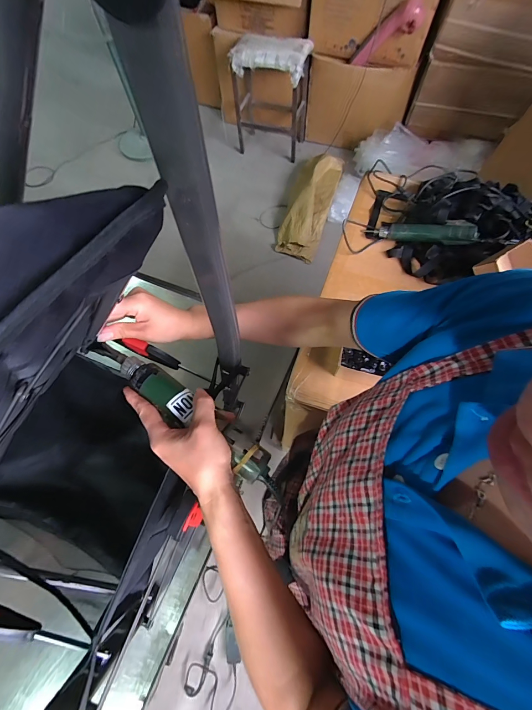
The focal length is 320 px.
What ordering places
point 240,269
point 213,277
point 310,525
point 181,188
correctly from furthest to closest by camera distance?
point 240,269
point 310,525
point 213,277
point 181,188

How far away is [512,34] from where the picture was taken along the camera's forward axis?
154.4 centimetres

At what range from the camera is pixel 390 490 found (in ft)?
0.786

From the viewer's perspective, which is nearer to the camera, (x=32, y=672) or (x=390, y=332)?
(x=390, y=332)

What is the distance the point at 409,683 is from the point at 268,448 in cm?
126.7

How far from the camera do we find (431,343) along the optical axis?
0.944 feet

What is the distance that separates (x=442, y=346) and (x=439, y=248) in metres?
0.584

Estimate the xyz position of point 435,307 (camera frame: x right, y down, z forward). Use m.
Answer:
(0.165, -0.046, 0.311)

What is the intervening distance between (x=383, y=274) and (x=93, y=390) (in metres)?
0.685

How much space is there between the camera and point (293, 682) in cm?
27.4

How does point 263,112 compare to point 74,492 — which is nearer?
point 74,492

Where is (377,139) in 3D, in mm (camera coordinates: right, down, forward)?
(720, -1383, 2062)

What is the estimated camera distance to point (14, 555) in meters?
0.413

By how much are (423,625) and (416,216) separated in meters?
0.828

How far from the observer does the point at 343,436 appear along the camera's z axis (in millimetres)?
315

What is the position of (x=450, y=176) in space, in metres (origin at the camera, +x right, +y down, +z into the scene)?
(0.475, -0.458, 0.825)

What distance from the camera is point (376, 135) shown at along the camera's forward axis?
2.062 m

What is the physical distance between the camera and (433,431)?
0.768 ft

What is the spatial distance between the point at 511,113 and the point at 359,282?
1.985 meters

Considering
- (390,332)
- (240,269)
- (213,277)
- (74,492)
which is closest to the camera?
(213,277)

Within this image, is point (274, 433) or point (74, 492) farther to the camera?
point (274, 433)

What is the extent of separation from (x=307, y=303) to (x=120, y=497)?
483 mm

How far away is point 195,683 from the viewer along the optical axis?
3.623 feet
